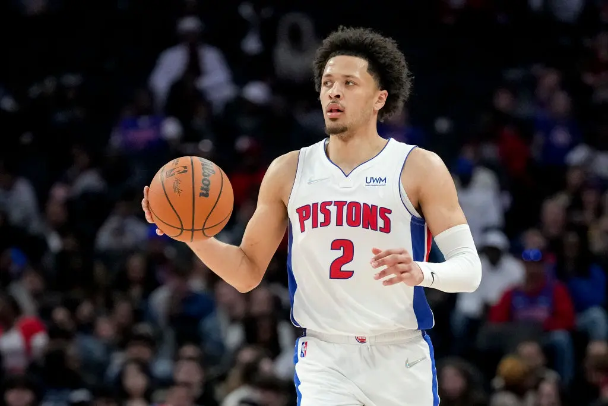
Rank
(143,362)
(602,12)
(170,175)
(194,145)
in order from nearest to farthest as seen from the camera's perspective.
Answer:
(170,175), (143,362), (194,145), (602,12)

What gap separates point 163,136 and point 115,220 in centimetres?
215

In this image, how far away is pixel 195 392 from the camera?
17.2 m

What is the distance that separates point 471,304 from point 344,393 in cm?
1036

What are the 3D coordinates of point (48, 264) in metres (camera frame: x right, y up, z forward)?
(-3.04, -0.73, 21.84)

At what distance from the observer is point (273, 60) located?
26844 mm

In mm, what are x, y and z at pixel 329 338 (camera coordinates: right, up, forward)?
(135, -706, 9594)

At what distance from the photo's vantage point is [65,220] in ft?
74.3

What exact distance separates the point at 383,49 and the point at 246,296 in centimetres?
974

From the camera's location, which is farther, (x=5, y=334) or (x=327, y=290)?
(x=5, y=334)

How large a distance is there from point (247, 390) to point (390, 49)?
21.9 feet

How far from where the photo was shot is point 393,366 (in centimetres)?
935

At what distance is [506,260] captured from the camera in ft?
66.5

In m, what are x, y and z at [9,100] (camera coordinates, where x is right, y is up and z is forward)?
(-4.26, 1.48, 26.58)

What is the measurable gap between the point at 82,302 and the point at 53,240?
9.48 feet

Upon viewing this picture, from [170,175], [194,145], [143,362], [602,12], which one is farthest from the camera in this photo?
[602,12]

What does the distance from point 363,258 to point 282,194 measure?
89cm

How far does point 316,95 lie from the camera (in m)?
25.3

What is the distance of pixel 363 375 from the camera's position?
30.5 feet

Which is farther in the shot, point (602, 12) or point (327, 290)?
point (602, 12)

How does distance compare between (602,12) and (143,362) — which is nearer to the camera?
(143,362)

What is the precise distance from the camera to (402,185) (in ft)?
31.9

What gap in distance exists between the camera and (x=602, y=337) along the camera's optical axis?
18.0 metres
